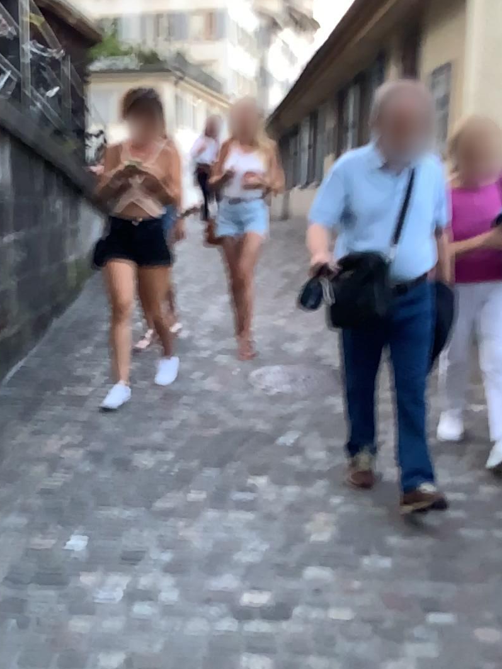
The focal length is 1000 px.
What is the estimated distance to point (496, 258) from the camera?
4.48 metres

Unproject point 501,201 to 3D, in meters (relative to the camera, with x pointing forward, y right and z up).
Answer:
(4.44, 1.09, 0.58)

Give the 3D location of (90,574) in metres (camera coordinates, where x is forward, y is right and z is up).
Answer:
(3.08, -0.50, -0.75)

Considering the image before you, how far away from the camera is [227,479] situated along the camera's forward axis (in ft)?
13.2

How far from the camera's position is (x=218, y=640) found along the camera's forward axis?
8.93 feet

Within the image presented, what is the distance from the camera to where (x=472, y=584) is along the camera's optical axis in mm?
3197

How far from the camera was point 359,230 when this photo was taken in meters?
3.80

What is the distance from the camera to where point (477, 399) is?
4457mm

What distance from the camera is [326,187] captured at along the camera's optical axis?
3930 mm

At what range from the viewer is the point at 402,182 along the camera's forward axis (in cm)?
381

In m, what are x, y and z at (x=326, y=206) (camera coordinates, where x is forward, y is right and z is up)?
(3.90, 0.29, 0.49)

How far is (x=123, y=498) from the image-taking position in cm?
376
